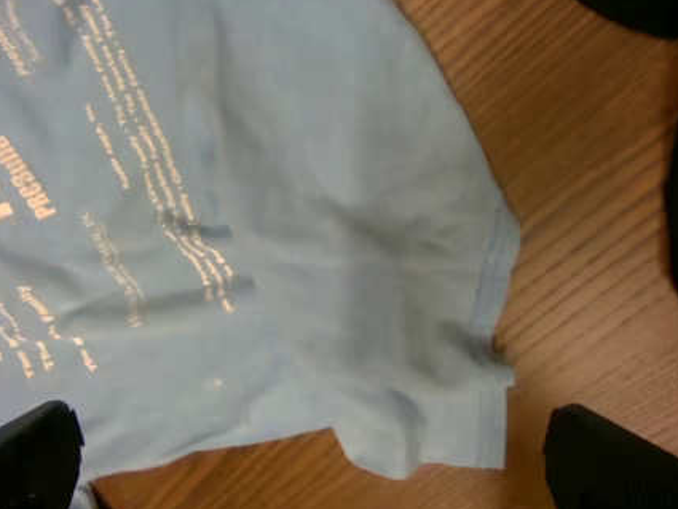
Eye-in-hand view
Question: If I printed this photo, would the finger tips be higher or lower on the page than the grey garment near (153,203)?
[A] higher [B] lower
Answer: [B] lower

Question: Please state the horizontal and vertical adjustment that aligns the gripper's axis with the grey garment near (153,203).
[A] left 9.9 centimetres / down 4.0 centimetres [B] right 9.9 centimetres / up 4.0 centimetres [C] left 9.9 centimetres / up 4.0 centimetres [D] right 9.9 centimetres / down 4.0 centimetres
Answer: [A] left 9.9 centimetres / down 4.0 centimetres

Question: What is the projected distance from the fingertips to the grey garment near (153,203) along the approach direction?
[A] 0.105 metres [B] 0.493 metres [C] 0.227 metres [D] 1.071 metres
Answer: [C] 0.227 metres

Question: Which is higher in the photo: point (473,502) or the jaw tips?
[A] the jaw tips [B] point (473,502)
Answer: [A] the jaw tips

